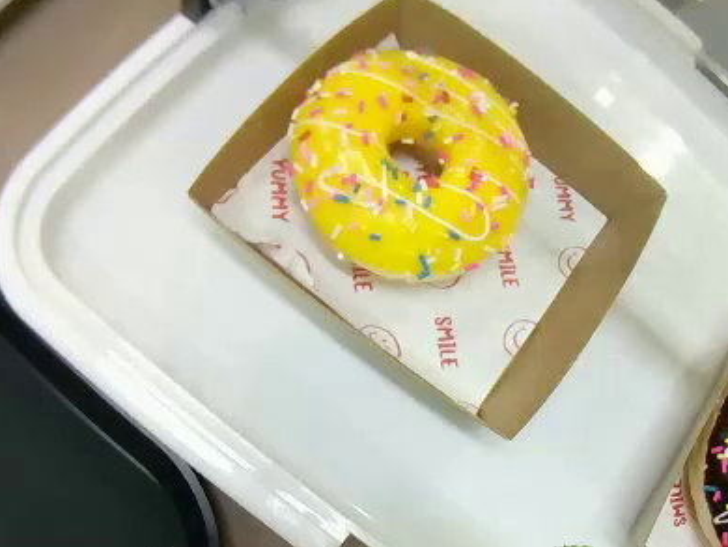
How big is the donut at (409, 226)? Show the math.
True size: about 8.8 cm
Edges: (294, 143), (527, 190)
Apparent size = sqrt((527 - 294)^2 + (190 - 143)^2) = 238 px
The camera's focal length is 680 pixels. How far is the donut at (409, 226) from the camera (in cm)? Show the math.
Depth = focal length * true size / apparent size = 680 * 8.8 / 238 = 25.1 cm
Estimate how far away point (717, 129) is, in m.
0.319
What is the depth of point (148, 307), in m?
0.237
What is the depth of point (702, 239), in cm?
30.2
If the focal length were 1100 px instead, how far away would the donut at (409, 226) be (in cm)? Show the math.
Depth = focal length * true size / apparent size = 1100 * 8.8 / 238 = 40.7 cm
